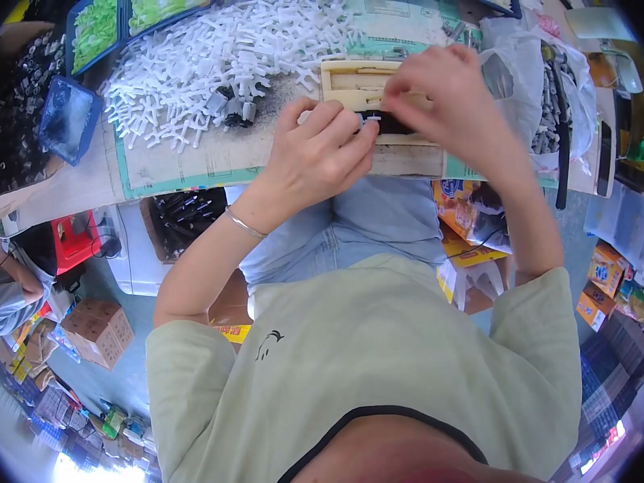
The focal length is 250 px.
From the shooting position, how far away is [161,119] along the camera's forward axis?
227 millimetres

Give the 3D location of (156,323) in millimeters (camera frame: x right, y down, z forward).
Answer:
(-211, 106, 254)

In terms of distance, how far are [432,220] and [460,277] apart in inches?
18.20

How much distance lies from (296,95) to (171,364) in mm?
306

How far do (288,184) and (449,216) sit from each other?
0.704 metres

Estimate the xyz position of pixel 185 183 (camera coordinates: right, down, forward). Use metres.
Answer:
(-0.164, -0.070, 0.262)

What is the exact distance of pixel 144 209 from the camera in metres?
0.565

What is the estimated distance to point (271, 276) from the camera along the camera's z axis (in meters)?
0.397

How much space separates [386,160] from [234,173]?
0.559ft

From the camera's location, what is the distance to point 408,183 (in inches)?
12.01

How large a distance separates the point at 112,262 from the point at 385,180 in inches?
41.49

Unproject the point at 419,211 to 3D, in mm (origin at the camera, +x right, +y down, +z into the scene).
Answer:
(141, -44, 338)

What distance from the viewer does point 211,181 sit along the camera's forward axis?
10.32 inches

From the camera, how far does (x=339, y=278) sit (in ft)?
0.908

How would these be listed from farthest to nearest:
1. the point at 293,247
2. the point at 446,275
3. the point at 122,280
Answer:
the point at 122,280 → the point at 446,275 → the point at 293,247

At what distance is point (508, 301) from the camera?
0.723ft

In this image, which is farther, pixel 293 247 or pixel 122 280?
pixel 122 280

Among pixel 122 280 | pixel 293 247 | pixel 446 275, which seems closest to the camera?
pixel 293 247

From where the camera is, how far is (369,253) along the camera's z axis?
35.0 centimetres

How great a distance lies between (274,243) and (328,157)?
197 millimetres

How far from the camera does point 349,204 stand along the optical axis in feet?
1.160

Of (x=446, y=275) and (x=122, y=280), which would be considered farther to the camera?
(x=122, y=280)
